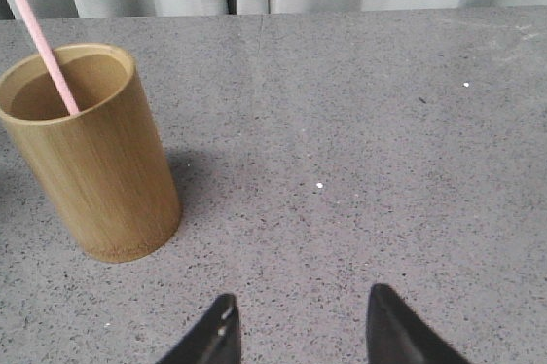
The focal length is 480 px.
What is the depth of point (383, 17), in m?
0.585
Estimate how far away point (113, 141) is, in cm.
27.5
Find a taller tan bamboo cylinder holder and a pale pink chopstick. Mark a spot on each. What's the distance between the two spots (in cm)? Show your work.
Taller tan bamboo cylinder holder: pixel (98, 161), depth ~ 27.6 cm
Pale pink chopstick: pixel (22, 3), depth ~ 28.1 cm
Gap in the image plane ~ 10.3 cm
Depth gap = 28.1 - 27.6 = 0.5 cm
Distance = sqrt(gap in the image plane**2 + depth gap**2) = sqrt(10.3**2 + 0.5**2) = 10.3 cm
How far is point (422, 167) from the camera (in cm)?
40.4
